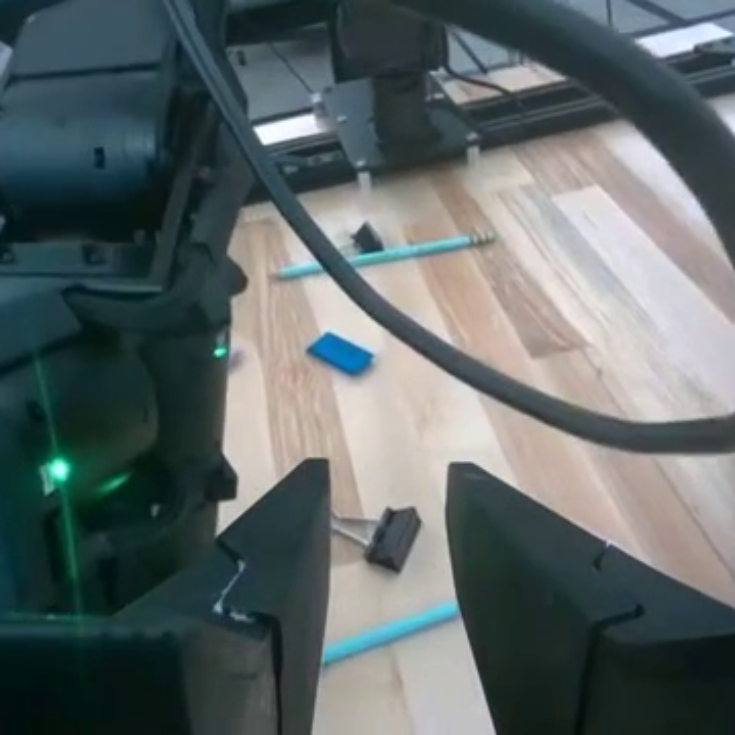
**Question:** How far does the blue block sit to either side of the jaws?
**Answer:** 0.8 cm to the left

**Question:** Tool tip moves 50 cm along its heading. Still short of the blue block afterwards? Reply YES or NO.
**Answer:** NO

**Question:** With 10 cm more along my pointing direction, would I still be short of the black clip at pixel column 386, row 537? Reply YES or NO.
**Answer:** YES

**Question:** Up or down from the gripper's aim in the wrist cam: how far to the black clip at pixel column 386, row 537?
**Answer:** 14.7 cm down

